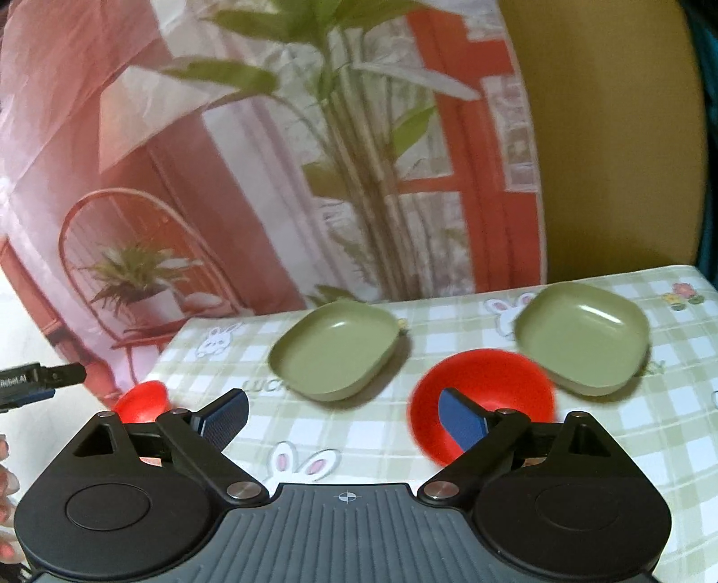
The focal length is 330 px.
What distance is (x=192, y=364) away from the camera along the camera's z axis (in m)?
0.50

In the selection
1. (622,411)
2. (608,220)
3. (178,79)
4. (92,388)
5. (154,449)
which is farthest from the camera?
(92,388)

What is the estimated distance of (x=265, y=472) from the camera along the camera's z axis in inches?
11.97

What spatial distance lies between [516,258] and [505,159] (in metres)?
0.14

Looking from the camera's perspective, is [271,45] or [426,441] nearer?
[426,441]

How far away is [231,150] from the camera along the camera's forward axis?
1.298ft

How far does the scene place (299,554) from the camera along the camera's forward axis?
0.135 feet

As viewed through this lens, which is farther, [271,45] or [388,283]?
[388,283]

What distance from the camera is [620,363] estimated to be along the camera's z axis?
252 millimetres

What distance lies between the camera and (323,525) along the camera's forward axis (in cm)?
4.8

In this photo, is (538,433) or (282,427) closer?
(538,433)

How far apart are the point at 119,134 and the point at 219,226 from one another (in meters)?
0.23

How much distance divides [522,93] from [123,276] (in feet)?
2.43

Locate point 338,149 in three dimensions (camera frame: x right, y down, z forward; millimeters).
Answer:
(-7, -203, 382)

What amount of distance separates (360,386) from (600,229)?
1.349ft

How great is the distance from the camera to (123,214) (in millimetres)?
473

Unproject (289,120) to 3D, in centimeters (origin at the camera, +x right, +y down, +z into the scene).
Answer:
(-6.7, -23.9, 36.3)

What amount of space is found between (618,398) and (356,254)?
392mm

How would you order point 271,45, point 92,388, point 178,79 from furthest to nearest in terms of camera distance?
point 92,388
point 178,79
point 271,45

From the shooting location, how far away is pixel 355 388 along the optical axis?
338mm

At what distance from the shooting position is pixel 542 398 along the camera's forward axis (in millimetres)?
221

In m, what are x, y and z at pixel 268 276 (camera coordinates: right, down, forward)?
(-0.127, -0.062, 0.553)

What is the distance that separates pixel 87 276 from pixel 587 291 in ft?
2.91
